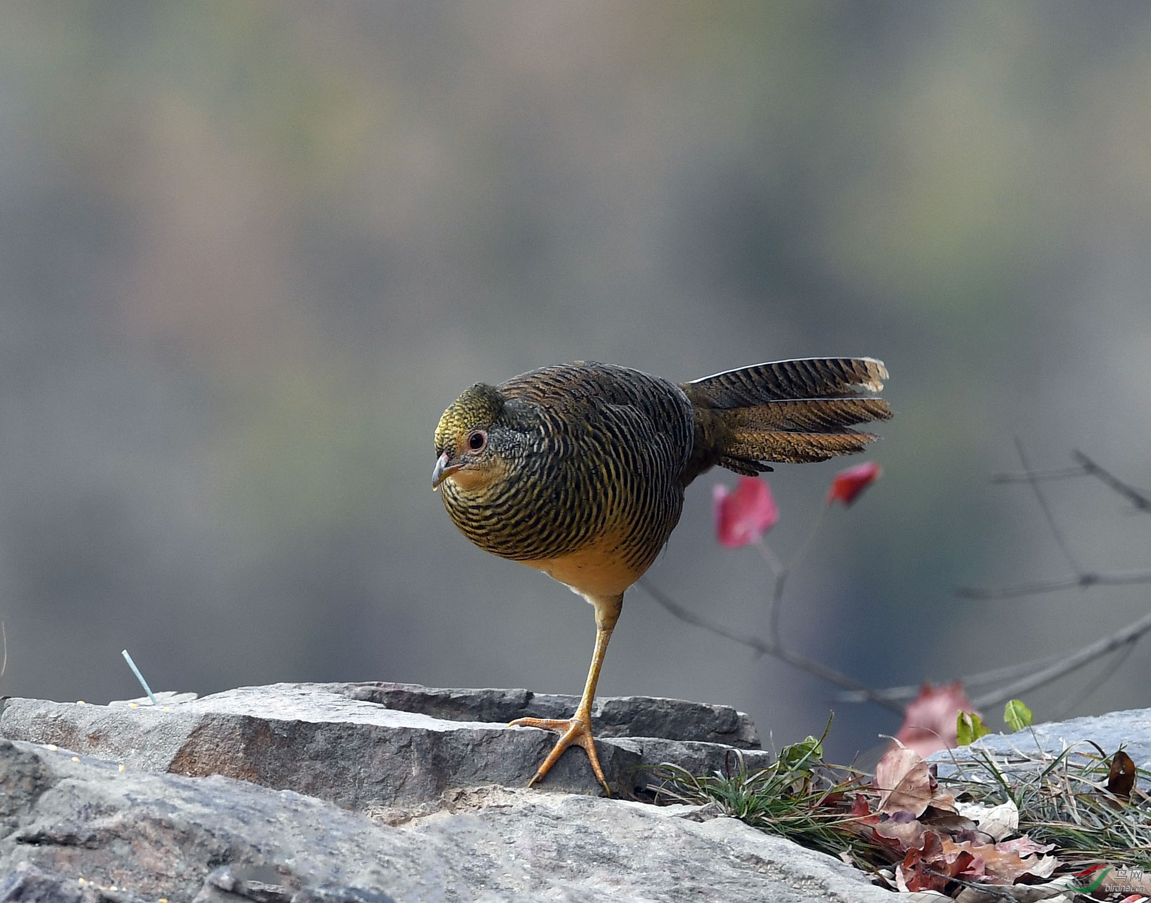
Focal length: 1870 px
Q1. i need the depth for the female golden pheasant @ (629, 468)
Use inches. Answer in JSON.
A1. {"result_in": 44.6}

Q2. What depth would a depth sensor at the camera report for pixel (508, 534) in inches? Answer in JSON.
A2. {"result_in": 43.1}

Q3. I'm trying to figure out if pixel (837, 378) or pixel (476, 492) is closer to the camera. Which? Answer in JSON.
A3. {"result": "pixel (476, 492)"}

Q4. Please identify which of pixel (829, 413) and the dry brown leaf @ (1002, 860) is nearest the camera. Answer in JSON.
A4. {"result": "dry brown leaf @ (1002, 860)"}

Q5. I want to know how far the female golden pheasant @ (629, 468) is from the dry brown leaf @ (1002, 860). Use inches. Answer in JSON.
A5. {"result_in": 12.5}

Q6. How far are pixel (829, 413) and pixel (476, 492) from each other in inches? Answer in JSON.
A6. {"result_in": 13.1}

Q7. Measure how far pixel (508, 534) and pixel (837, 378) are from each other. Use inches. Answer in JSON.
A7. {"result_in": 13.0}

